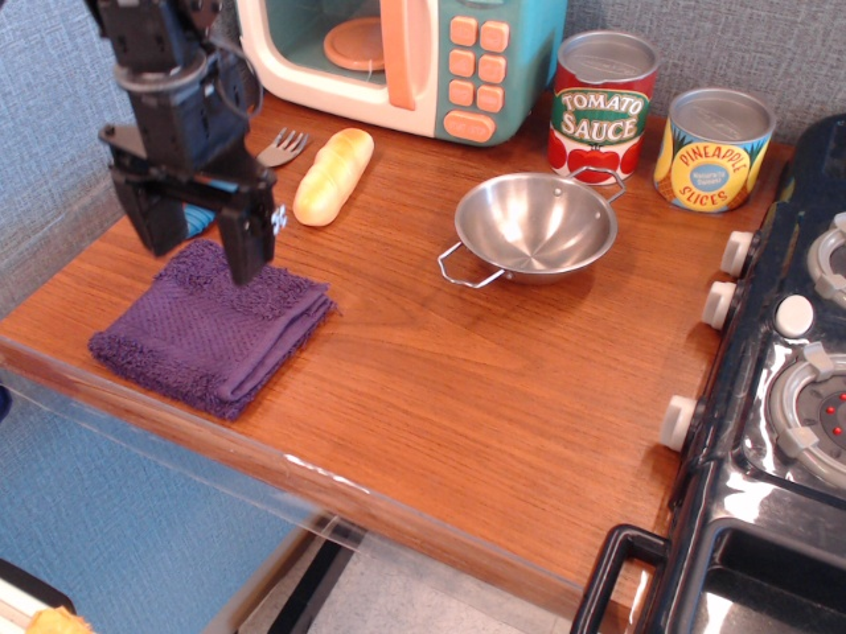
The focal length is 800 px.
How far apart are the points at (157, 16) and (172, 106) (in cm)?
3.8
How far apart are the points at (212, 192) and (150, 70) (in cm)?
6.5
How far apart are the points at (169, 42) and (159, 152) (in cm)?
5.7
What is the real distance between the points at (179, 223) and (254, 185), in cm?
7.8
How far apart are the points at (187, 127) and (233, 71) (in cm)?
3.8
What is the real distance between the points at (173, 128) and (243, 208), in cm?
4.6
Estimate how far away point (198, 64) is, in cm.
34.6
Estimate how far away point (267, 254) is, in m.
0.415
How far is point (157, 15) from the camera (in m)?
0.324
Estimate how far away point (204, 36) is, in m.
0.342
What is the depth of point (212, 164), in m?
0.371
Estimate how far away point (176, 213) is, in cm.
42.8
